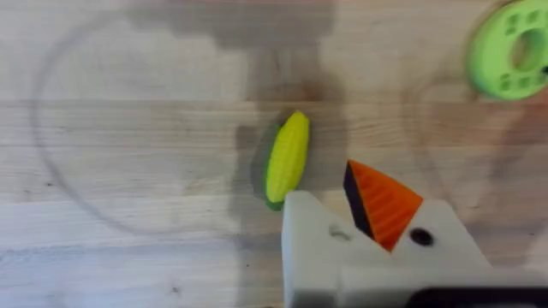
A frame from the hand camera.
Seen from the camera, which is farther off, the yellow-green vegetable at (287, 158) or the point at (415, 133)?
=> The point at (415, 133) is the farther one.
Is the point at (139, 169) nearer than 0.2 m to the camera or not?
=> No.
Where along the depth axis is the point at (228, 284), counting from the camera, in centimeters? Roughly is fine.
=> 34 cm from the camera.
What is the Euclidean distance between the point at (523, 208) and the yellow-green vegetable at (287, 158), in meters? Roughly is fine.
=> They're about 0.31 m apart.
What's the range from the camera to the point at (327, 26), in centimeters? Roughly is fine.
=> It's about 27 cm away.
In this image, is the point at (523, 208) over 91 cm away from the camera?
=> No.
